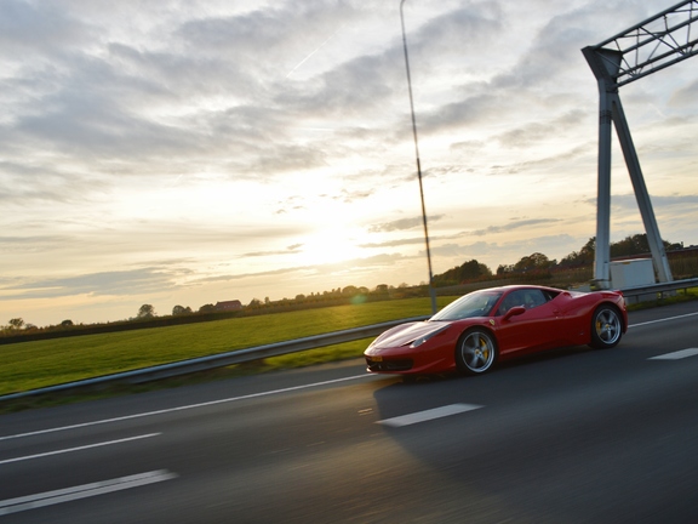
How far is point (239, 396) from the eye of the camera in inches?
379

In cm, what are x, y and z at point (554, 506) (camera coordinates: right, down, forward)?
(119, 142, 386)

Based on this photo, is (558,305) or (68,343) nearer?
(558,305)

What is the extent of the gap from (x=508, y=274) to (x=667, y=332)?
19.8 m

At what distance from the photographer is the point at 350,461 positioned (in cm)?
517

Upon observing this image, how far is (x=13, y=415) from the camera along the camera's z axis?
33.2 ft

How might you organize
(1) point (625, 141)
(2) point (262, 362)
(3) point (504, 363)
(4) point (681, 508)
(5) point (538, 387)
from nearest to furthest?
(4) point (681, 508) < (5) point (538, 387) < (3) point (504, 363) < (2) point (262, 362) < (1) point (625, 141)

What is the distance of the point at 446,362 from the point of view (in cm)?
893

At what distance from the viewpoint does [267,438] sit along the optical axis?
6329mm

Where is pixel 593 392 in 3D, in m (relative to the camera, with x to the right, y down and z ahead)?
(2.64, 1.41, 7.20)

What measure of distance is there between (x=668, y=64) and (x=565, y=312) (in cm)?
1209

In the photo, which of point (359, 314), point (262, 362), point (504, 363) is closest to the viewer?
point (504, 363)

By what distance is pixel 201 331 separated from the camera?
1090 inches

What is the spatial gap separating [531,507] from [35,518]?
125 inches

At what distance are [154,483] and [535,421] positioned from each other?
3330 millimetres

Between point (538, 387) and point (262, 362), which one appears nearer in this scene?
point (538, 387)

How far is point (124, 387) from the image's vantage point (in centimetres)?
1182

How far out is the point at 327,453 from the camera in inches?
217

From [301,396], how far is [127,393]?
4054mm

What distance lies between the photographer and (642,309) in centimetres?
1934

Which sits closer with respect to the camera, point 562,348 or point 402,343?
point 402,343

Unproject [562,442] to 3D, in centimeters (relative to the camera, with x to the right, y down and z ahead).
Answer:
(169, 142, 525)

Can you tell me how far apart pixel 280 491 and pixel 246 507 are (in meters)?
0.35
